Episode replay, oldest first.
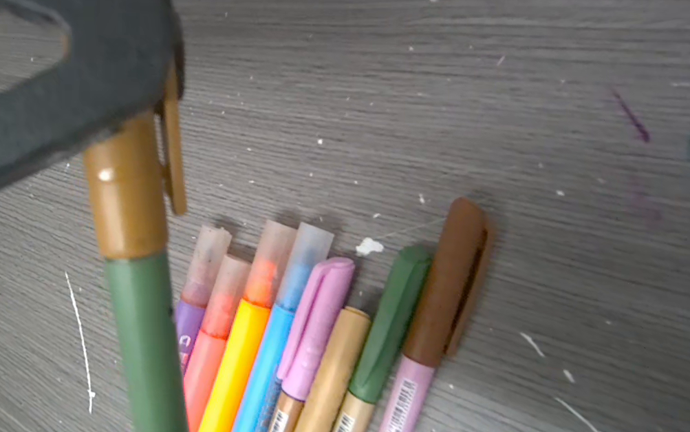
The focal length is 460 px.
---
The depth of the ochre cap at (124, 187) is 0.070 m.
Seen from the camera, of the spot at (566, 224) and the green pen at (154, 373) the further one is the spot at (566, 224).
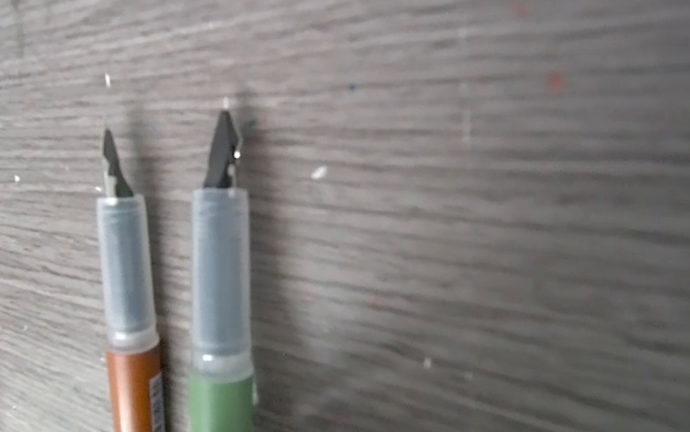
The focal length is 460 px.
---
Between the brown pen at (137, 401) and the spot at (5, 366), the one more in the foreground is the brown pen at (137, 401).
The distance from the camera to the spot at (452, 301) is 0.076 m.
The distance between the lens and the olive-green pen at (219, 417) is 0.075 m.
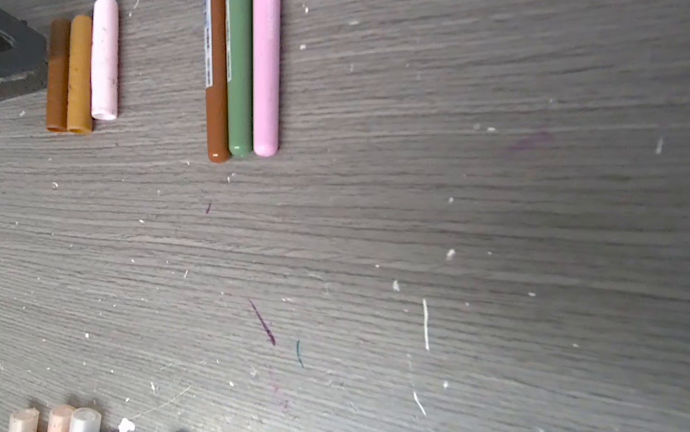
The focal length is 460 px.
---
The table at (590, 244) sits 0.168 m from the camera.
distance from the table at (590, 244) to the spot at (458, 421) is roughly 0.068 m
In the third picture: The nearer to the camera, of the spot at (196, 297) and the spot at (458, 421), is the spot at (458, 421).
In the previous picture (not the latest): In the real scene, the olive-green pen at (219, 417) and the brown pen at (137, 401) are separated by 0.028 m, point to point.
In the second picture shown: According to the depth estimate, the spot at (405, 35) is 0.073 m from the camera.
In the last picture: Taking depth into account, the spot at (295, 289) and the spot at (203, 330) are 0.050 m apart.
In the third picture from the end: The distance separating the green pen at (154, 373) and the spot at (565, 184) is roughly 0.159 m.
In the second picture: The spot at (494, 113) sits 0.071 m from the camera.
